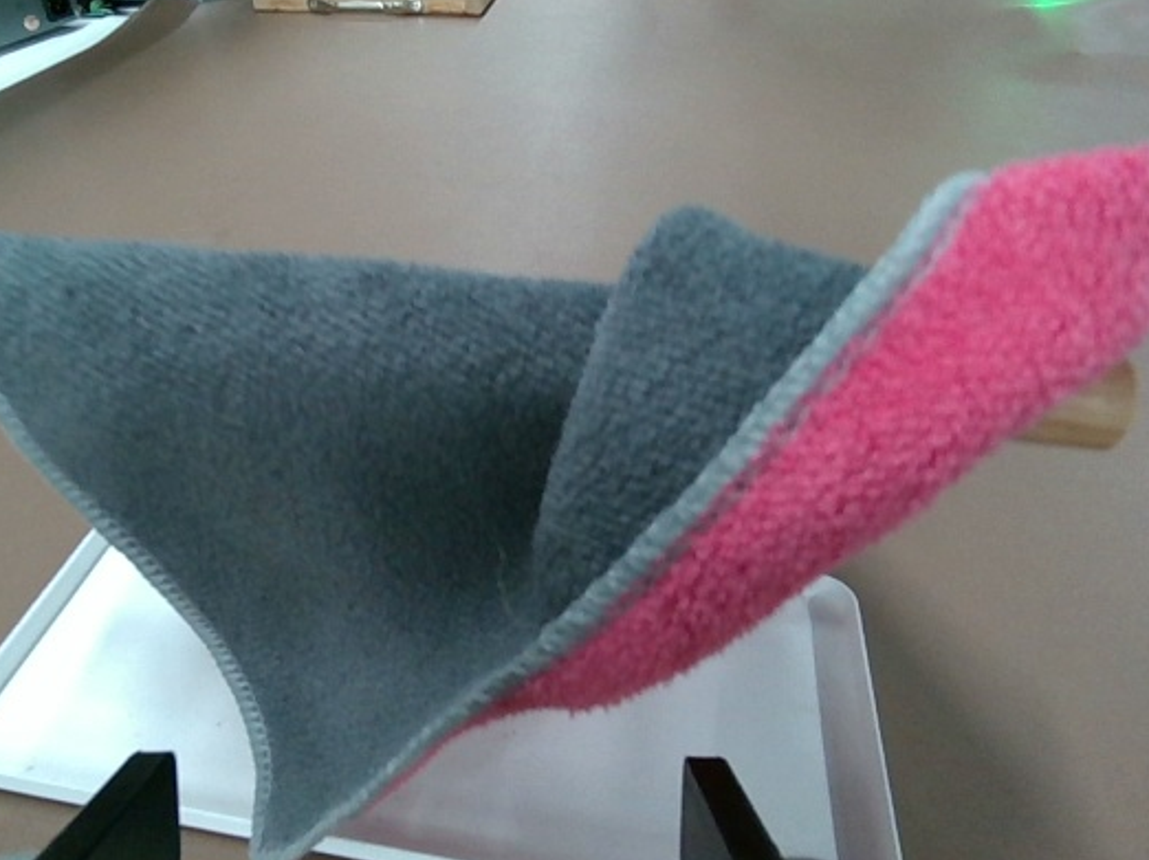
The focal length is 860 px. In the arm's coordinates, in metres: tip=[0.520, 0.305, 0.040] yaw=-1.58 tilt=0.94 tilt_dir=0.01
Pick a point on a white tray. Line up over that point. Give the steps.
White tray: pixel (551, 803)
Where the gripper would land: (433, 771)
Offset right in the picture ≈ 0.025 m
Offset up in the picture ≈ 0.017 m (measured in the arm's xy plane; from this camera angle, the point appears below the landing spot)
Picture right, in the arm's axes = (cos(yaw), sin(yaw)) = (cos(-1.58), sin(-1.58)) = (-0.009, -1.000)
Picture up, in the arm's axes = (-sin(yaw), cos(yaw)) = (1.000, -0.009)
Move = offset right × picture right + offset up × picture up = 0.025 × (-0.009, -1.000) + 0.017 × (1.000, -0.009) = (0.017, -0.025) m
Goal = tip + move = (0.520, 0.305) + (0.017, -0.025) = (0.537, 0.280) m
Length of the move = √(0.017² + (-0.025)²) = 0.030 m
Lined up to begin with (within 0.02 m)? 0.030 ≥ 0.02, so no
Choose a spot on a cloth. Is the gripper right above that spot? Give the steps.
Cloth: pixel (432, 500)
Where the gripper would land: (433, 771)
Offset right in the picture ≈ 0.003 m
Offset up in the picture ≈ 0.022 m
Picture right, in the arm's axes = (cos(yaw), sin(yaw)) = (cos(-1.58), sin(-1.58)) = (-0.009, -1.000)
Picture up, in the arm's axes = (-sin(yaw), cos(yaw)) = (1.000, -0.009)
Move = offset right × picture right + offset up × picture up = 0.003 × (-0.009, -1.000) + 0.022 × (1.000, -0.009) = (0.022, -0.003) m
Goal = tip + move = (0.520, 0.305) + (0.022, -0.003) = (0.542, 0.302) m
Length of the move = √(0.022² + (-0.003)²) = 0.022 m
Lined up (within 0.02 m)? 0.022 ≥ 0.02, so no
